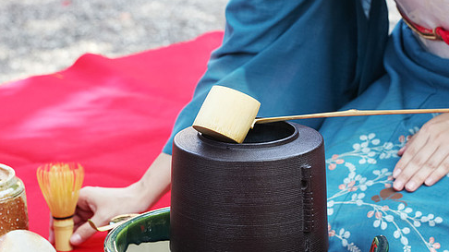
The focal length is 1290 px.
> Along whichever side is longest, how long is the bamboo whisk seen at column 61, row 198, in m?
I'd put the bamboo whisk seen at column 61, row 198 at 0.12 m.
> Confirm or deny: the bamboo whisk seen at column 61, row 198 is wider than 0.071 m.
no
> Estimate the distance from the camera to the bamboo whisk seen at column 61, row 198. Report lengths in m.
1.81 m from the camera.
